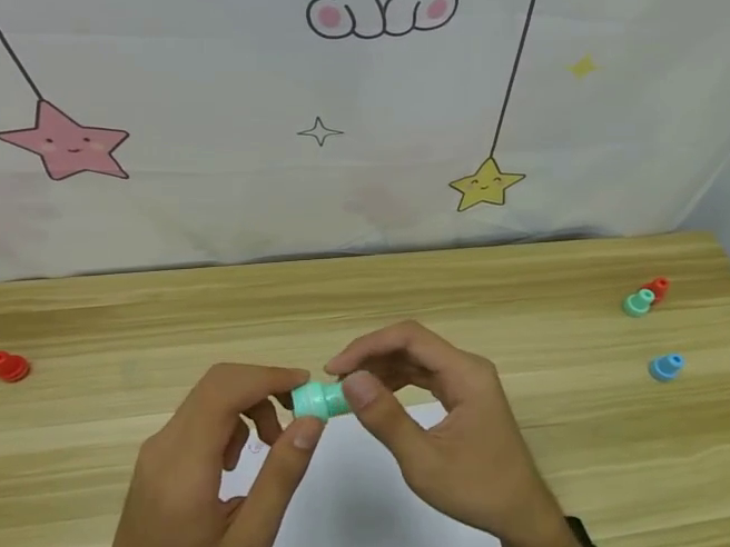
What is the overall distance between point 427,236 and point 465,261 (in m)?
0.058

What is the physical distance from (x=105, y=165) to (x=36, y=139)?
5.8 centimetres

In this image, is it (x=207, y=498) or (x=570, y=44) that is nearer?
(x=207, y=498)

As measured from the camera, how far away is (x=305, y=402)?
0.934 ft

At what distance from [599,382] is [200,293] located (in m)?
0.447

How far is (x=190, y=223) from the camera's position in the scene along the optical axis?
0.585 m

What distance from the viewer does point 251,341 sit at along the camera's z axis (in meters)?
0.604

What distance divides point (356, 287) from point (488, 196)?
193 millimetres

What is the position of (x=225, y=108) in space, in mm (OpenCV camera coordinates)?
(-119, -156, 459)

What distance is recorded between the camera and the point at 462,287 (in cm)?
64.5

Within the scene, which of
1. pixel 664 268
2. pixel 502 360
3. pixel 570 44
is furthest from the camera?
pixel 664 268

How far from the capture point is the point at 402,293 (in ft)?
2.102

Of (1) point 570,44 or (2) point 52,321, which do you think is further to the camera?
(2) point 52,321

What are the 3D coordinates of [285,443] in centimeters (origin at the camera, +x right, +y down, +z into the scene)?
(-3.7, 8.9, 27.4)

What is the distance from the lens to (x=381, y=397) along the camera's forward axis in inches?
10.67

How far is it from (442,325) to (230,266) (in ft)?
0.842

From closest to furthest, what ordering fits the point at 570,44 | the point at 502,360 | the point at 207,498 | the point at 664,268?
1. the point at 207,498
2. the point at 570,44
3. the point at 502,360
4. the point at 664,268

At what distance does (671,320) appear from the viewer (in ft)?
2.032

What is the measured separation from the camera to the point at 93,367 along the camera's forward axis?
0.577 metres

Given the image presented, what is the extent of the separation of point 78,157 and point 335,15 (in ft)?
0.909

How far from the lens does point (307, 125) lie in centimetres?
48.7

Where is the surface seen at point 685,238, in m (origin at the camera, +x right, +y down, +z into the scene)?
(0.430, -0.051, 0.703)

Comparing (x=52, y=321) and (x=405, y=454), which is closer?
(x=405, y=454)
